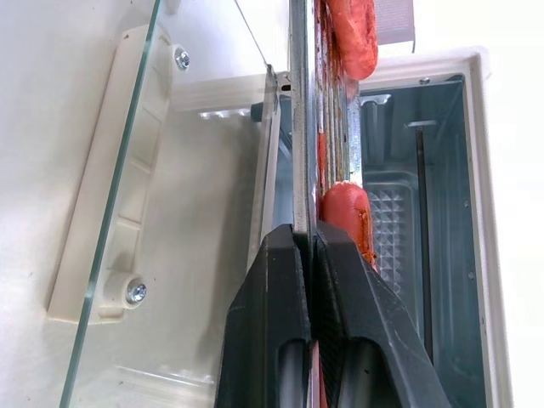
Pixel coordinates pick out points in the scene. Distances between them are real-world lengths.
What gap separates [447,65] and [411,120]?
2.99 inches

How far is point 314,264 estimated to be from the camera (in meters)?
0.077

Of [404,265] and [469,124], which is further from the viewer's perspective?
[404,265]

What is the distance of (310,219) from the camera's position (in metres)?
0.081

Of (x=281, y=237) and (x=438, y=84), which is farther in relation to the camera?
(x=438, y=84)

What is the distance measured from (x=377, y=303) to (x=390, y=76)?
0.844ft

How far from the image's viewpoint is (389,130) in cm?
34.9

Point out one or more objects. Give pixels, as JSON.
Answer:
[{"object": "door", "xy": [162, 213]}]

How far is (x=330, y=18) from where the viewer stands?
13.5 cm

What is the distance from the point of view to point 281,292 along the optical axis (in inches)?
2.48

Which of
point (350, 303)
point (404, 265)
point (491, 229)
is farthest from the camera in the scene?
point (404, 265)

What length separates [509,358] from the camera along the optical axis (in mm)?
203

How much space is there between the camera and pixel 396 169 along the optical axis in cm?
40.9

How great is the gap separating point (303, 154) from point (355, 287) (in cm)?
3.4

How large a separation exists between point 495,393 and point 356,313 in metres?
0.214

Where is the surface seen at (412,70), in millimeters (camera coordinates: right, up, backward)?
(115, 106, -263)

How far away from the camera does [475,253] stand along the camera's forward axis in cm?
22.7

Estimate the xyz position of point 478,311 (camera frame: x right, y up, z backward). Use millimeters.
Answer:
(142, -73, -224)
